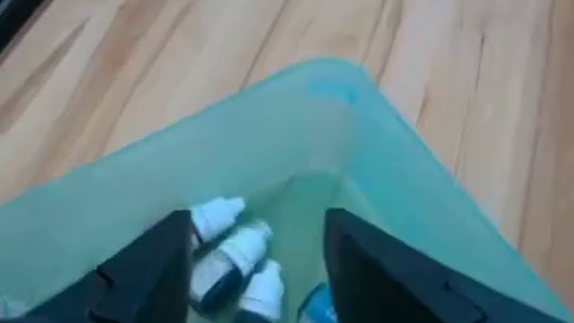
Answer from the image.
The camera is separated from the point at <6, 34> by 0.308 m.
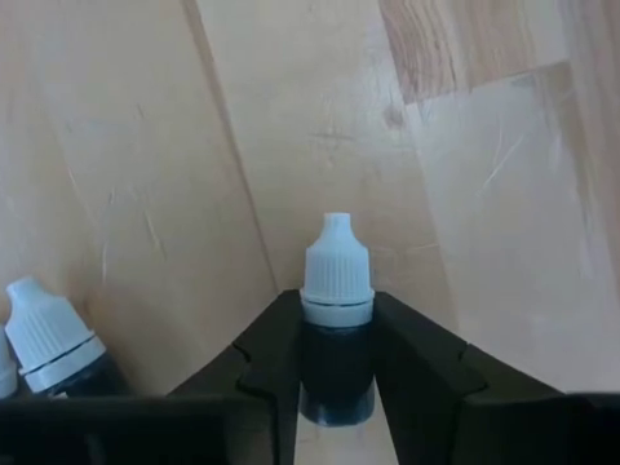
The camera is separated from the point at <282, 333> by 0.079 m.
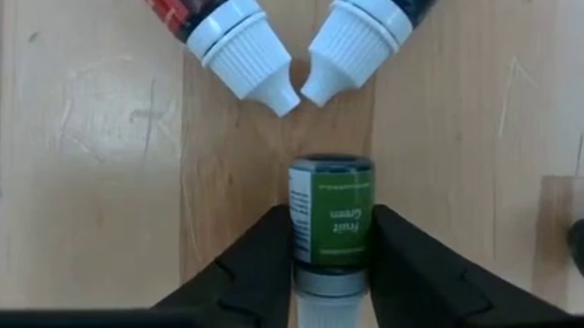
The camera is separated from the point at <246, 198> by 0.098 m.
